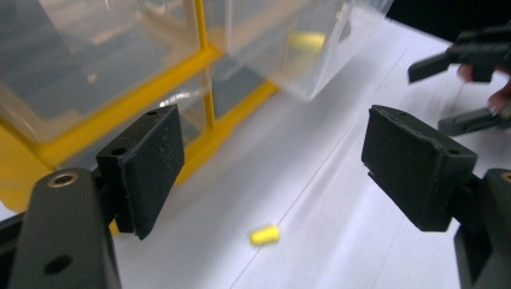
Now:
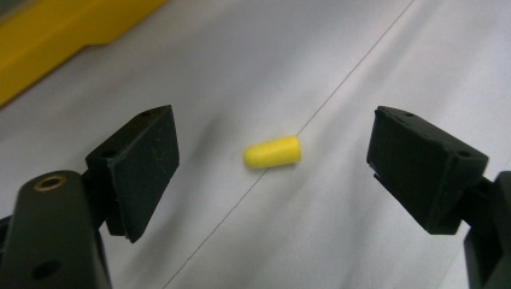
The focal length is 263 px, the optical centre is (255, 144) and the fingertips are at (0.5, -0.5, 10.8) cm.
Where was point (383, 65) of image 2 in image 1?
[322, 183]
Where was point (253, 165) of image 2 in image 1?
[255, 242]
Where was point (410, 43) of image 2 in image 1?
[336, 170]
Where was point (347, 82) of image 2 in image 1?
[302, 195]
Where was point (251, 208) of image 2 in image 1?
[256, 267]
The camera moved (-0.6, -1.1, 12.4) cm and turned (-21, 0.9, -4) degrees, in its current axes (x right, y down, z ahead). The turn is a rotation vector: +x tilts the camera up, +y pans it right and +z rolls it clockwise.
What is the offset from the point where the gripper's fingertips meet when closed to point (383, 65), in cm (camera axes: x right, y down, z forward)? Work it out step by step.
In image 1: (322, 183)
Lens distortion: small
With the camera's turn undone = (322, 183) rotated by (21, -0.9, 4) degrees = (319, 90)
Shift in x = 319 − 383 = -64 px
Pixels from centre = 319 − 255 = 64 px
Depth = (focal length × move right − pixels from centre × move ahead) / shift = (263 × (-0.6) − 64 × 12.4) / (-64) = (-157.8 − 793.6) / (-64) = -951.4 / (-64) = 14.9 cm
Right of the camera = (x − centre x) × depth / focal length = (383 − 255) × 14.9 / 263 = 7.3 cm
Down from the camera = (y − centre y) × depth / focal length = (65 − 144) × 14.9 / 263 = -4.5 cm
From the fingertips = (right, down, depth) − fingertips = (7.3, -4.5, 14.9) − (0.5, -0.5, 10.8) = (6.8, -4.0, 4.1) cm
Between the fingers? no
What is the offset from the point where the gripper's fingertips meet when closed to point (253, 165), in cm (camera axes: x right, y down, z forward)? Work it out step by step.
In image 1: (255, 242)
Lens distortion: small
With the camera's turn undone = (255, 242) rotated by (21, -0.9, 4) degrees = (248, 141)
Shift in y = 141 − 165 = -24 px
Pixels from centre = 141 − 144 = -3 px
Depth = (focal length × move down − pixels from centre × move ahead) / shift = (263 × (-1.1) − (-3) × 12.4) / (-24) = (-289.3 − (-37.2)) / (-24) = -252.1 / (-24) = 10.5 cm
Right of the camera = (x − centre x) × depth / focal length = (253 − 255) × 10.5 / 263 = -0.1 cm
Down from the camera = (y − centre y) × depth / focal length = (165 − 144) × 10.5 / 263 = 0.8 cm
From the fingertips = (right, down, depth) − fingertips = (-0.1, 0.8, 10.5) − (0.5, -0.5, 10.8) = (-0.6, 1.3, -0.3) cm
Between the fingers? maybe
